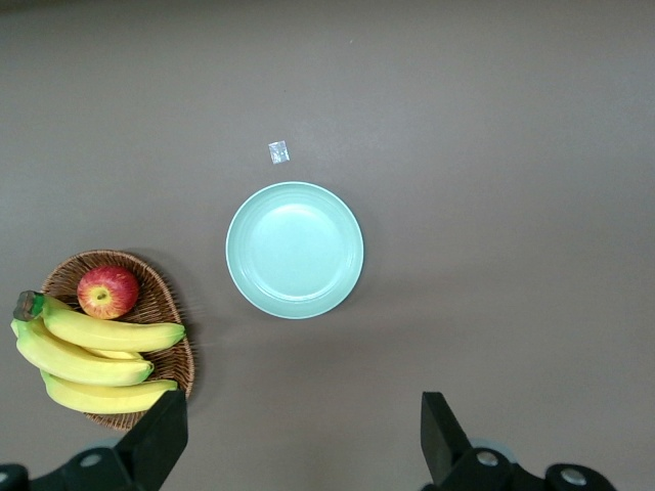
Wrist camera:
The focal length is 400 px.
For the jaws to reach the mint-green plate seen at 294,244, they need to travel 0.044 metres left, 0.032 metres up and 0.424 metres forward.
